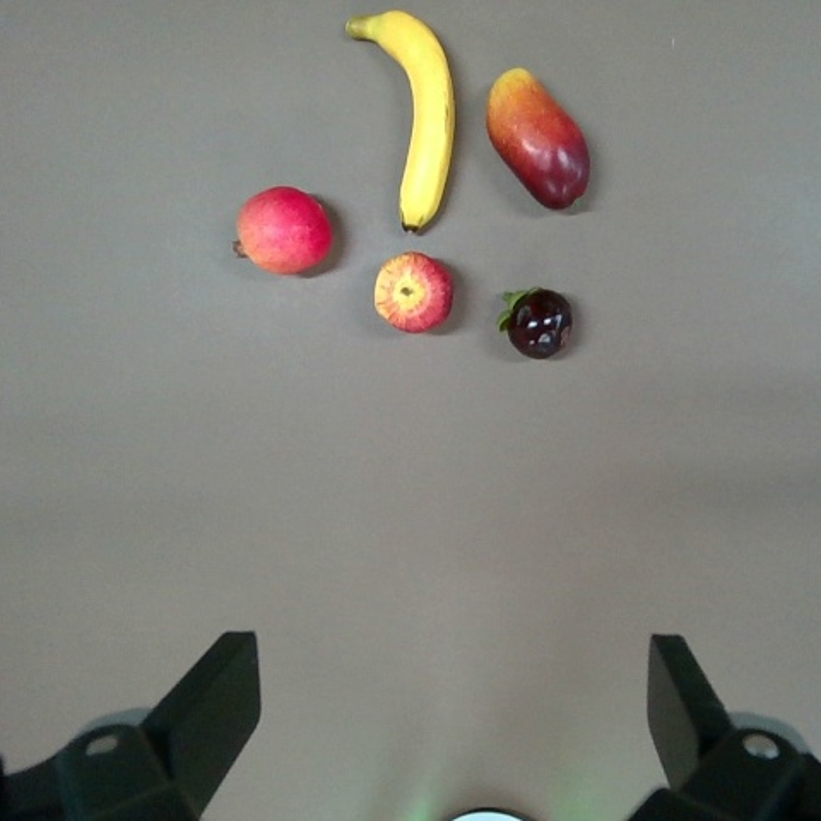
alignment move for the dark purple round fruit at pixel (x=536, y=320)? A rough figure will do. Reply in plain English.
Move 45 millimetres right and 109 millimetres up to align with the dark purple round fruit at pixel (x=536, y=320).
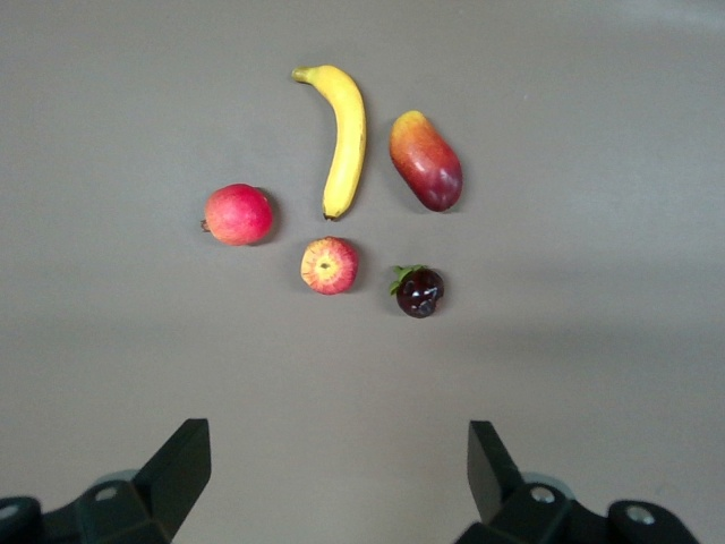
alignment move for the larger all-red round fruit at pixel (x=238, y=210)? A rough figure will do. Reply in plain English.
Move 139 millimetres left and 109 millimetres up to align with the larger all-red round fruit at pixel (x=238, y=210).
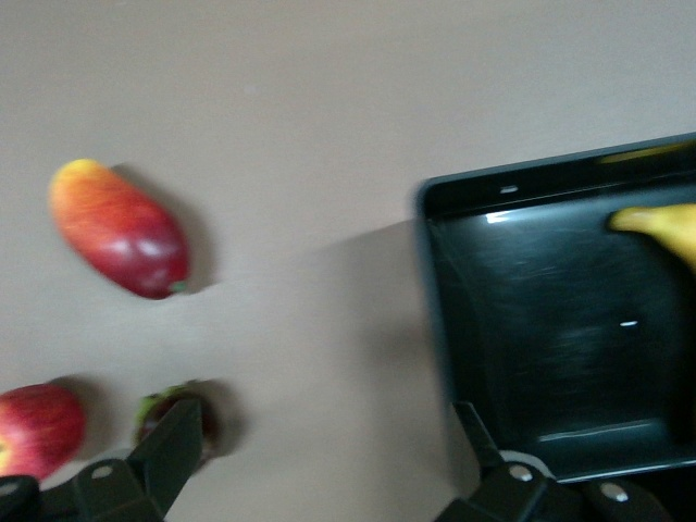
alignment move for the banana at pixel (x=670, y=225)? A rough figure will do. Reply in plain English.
Move 234 millimetres right and 79 millimetres up to align with the banana at pixel (x=670, y=225).
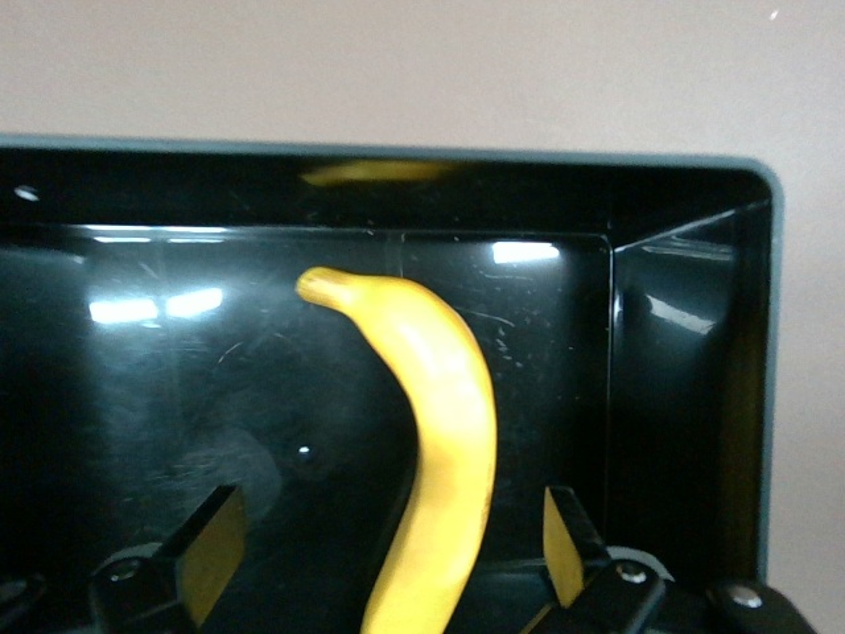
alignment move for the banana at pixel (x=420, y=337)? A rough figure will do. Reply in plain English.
Move 8 millimetres right and 52 millimetres up to align with the banana at pixel (x=420, y=337).
